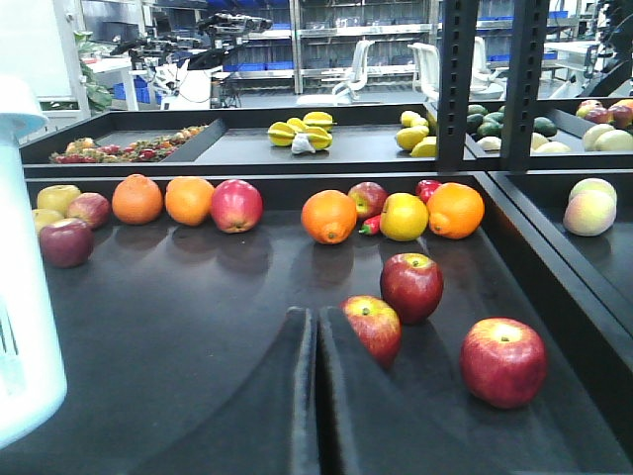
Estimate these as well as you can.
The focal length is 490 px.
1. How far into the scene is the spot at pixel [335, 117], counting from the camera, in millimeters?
1761
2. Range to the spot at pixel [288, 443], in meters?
0.06
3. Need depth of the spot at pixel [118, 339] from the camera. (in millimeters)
608
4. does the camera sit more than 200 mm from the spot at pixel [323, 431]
no
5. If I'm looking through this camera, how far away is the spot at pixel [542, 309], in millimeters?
607
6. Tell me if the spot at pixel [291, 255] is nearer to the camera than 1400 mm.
yes
